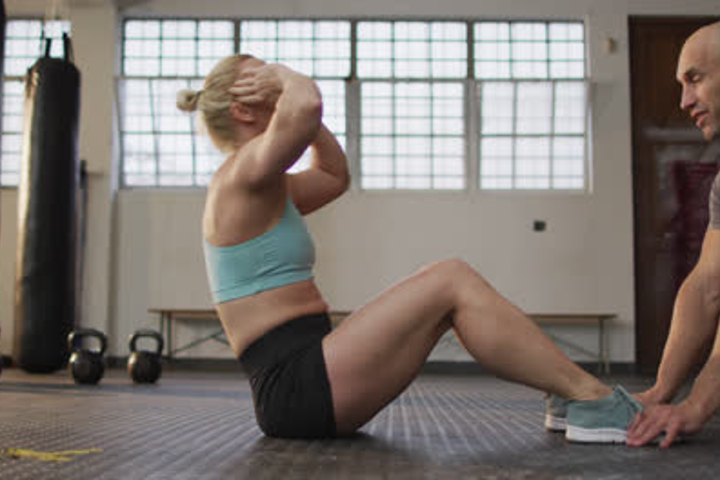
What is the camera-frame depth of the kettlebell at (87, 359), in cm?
440.6
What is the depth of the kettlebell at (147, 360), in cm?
465.6
